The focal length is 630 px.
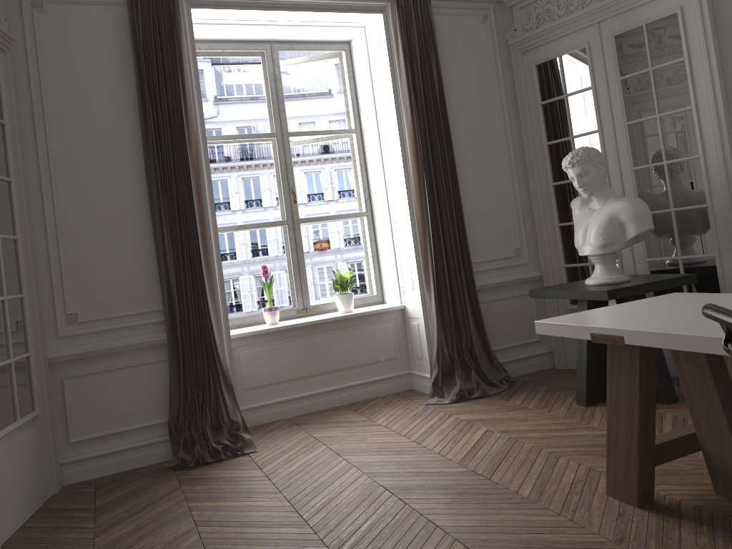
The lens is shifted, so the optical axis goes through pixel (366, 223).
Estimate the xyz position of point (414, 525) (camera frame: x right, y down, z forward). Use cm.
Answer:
(21, 127, 266)

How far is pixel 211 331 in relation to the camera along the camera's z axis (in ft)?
13.7

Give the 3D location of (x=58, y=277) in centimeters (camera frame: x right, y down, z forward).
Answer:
(-192, 34, 394)

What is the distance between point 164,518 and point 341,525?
3.14ft

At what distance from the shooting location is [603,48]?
470 centimetres

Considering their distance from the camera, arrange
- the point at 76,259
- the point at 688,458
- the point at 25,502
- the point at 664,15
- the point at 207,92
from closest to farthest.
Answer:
the point at 688,458, the point at 25,502, the point at 76,259, the point at 664,15, the point at 207,92

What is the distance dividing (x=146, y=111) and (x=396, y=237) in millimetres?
2153

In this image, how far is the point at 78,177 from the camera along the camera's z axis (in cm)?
403

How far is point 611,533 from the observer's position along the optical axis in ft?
7.79

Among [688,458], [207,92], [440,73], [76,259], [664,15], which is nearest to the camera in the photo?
[688,458]

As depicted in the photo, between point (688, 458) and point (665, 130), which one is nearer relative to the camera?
point (688, 458)

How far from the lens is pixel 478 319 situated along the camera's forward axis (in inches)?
194

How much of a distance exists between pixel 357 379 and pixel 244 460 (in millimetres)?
1338

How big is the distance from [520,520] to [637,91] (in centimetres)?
319

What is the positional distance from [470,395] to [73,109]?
335 centimetres

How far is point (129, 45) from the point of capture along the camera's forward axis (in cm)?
423

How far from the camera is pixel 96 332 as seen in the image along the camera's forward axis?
13.1ft

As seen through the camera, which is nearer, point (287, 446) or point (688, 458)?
point (688, 458)

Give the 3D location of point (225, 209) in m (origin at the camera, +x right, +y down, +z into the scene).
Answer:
(-1.76, -0.18, 7.92)

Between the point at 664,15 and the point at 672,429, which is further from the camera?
the point at 664,15

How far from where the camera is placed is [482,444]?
3.56 m

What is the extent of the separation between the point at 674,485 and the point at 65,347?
343 centimetres

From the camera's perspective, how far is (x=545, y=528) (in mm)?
2480
